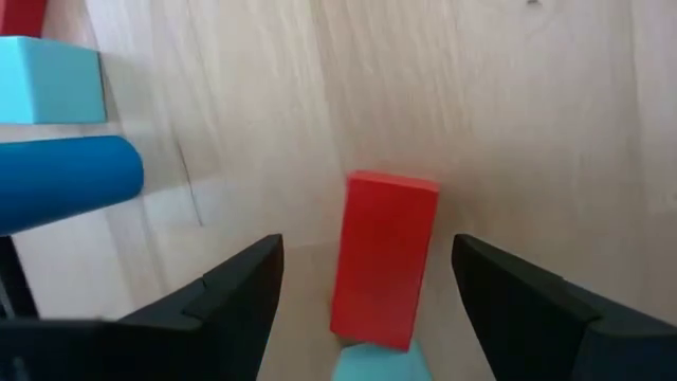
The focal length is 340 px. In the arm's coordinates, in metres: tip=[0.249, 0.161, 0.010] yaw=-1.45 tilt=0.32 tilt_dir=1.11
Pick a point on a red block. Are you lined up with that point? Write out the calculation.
Red block: at (383, 259)
Going straight down, the gripper lands at: (373, 239)
Offset right in the image: about 0.003 m
Offset up in the image: about -0.007 m
Image right, in the arm's axes = (cos(yaw), sin(yaw)) = (cos(-1.45), sin(-1.45)) = (0.121, -0.993)
Image up, in the arm's axes = (-sin(yaw), cos(yaw)) = (0.993, 0.121)
Move = offset right * image right + offset up * image up = 0.003 * (0.121, -0.993) + (-0.007) * (0.993, 0.121) = (-0.007, -0.004) m
New position = tip + move = (0.249, 0.161) + (-0.007, -0.004) = (0.242, 0.157) m
Length of the move = sqrt((-0.007)^2 + (-0.004)^2) = 0.008 m
Lined up (within 0.02 m)? 0.008 < 0.02, so yes
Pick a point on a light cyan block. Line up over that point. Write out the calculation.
Light cyan block: at (377, 364)
Going straight down, the gripper lands at: (373, 239)
Offset right in the image: about 0.001 m
Offset up in the image: about -0.051 m
Image right, in the arm's axes = (cos(yaw), sin(yaw)) = (cos(-1.45), sin(-1.45)) = (0.121, -0.993)
Image up, in the arm's axes = (-sin(yaw), cos(yaw)) = (0.993, 0.121)
Move = offset right * image right + offset up * image up = 0.001 * (0.121, -0.993) + (-0.051) * (0.993, 0.121) = (-0.051, -0.007) m
New position = tip + move = (0.249, 0.161) + (-0.051, -0.007) = (0.198, 0.154) m
Length of the move = sqrt((-0.051)^2 + (-0.007)^2) = 0.051 m
Lined up already (within 0.02 m)? 0.051 >= 0.02, so no
